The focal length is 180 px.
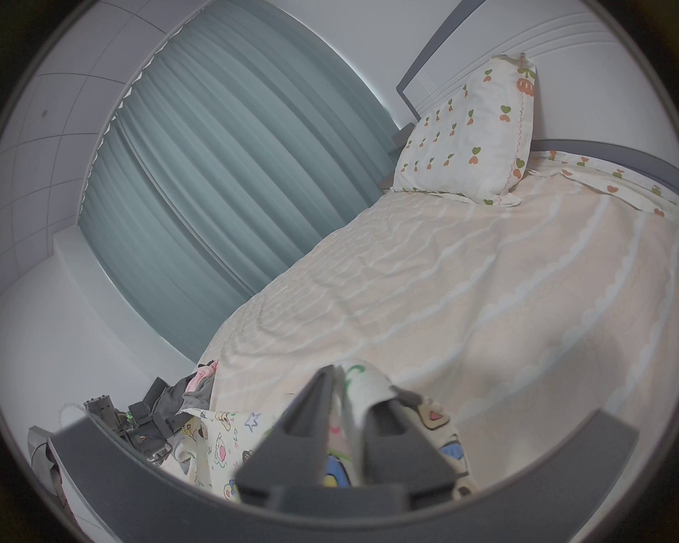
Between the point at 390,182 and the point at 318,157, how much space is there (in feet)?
1.698

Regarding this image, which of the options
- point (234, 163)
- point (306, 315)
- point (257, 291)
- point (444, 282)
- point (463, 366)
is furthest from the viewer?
point (257, 291)

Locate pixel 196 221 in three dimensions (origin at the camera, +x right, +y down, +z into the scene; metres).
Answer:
(-1.135, -0.396, 1.204)

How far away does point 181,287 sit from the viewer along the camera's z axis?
1442mm

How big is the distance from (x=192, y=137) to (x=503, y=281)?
1.811 metres

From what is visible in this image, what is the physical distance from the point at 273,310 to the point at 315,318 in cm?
34.8

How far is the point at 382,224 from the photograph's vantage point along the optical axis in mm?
620

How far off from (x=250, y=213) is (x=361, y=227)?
2.972ft

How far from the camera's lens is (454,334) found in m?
0.184

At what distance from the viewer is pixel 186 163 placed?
3.309ft

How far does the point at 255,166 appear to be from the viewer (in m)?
1.096

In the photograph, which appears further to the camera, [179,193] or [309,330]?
[179,193]

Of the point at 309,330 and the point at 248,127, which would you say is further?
the point at 248,127

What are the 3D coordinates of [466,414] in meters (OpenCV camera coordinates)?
(0.109, 0.122, 0.111)

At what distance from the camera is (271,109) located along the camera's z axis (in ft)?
3.073

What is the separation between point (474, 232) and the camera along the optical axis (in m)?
0.277

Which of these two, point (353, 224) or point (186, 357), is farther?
point (186, 357)

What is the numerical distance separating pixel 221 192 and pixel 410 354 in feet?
4.921

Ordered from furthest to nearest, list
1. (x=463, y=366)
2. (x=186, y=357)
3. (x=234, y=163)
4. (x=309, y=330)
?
(x=186, y=357)
(x=234, y=163)
(x=309, y=330)
(x=463, y=366)

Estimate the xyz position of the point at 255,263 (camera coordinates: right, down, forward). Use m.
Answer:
(-0.670, -0.064, 1.390)

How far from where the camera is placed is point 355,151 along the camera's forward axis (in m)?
1.143

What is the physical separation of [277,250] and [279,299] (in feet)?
2.309

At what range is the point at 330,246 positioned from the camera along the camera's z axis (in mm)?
859
